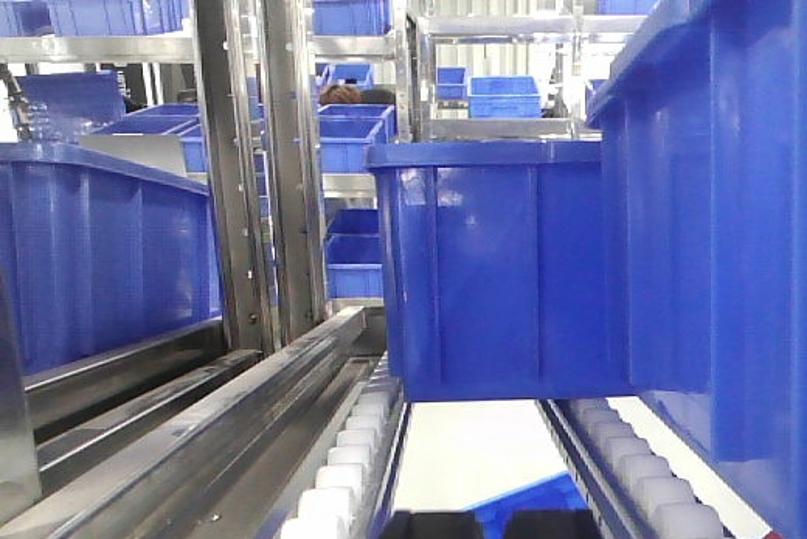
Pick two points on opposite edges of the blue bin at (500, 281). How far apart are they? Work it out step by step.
Actual span ≈ 18.1 cm
Edge pixels: (490, 142), (509, 396)
Span in the image = √((509 - 490)² + (396 - 142)²) = 255 px
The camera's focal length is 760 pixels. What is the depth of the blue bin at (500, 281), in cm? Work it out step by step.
Distance = focal length · actual span / span in the image = 760 · 18.1 / 255 = 53.9 cm
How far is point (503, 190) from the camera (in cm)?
52.9
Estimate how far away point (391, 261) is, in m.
0.539
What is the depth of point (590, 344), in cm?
55.2
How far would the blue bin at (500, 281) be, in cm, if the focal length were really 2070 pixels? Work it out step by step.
Distance = focal length · actual span / span in the image = 2070 · 18.1 / 255 = 146.9 cm
